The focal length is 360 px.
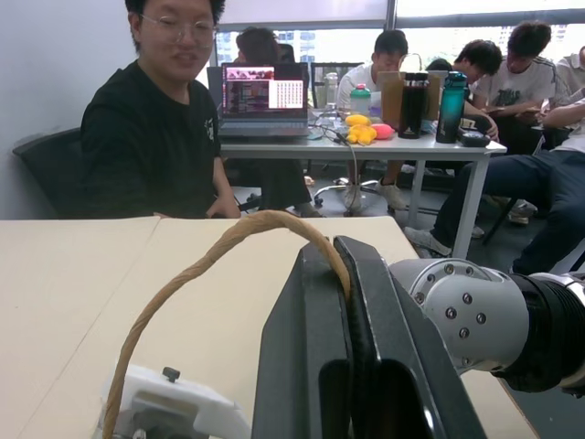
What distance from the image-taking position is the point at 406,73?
114.5cm

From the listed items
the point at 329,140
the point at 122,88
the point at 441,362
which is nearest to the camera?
the point at 441,362

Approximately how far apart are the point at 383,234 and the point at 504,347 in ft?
1.566

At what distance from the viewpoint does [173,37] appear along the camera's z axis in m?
0.765

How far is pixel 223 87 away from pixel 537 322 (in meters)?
1.283

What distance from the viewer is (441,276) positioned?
188 mm

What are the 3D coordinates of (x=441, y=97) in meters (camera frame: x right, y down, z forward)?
(0.460, -0.383, 1.097)

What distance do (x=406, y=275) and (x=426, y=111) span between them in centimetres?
116.1

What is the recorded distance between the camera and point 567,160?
1.356 m

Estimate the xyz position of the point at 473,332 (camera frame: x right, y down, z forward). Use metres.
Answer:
(0.092, 0.056, 0.180)

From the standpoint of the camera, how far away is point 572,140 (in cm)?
141.1

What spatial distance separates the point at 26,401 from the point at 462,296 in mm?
400

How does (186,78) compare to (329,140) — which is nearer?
(186,78)

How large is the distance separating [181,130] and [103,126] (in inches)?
6.81

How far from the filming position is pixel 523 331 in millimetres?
185

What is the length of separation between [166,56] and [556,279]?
829mm

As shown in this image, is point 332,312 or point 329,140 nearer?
point 332,312

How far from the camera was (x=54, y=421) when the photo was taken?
12.71 inches

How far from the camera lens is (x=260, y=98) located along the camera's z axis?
130.3cm

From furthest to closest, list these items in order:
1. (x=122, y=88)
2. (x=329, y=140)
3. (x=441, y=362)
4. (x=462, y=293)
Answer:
(x=329, y=140)
(x=122, y=88)
(x=462, y=293)
(x=441, y=362)

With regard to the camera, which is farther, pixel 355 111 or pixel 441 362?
pixel 355 111

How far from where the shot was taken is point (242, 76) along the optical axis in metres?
1.285

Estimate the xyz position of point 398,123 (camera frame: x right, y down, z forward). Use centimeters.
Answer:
(36.0, -33.5, 121.2)
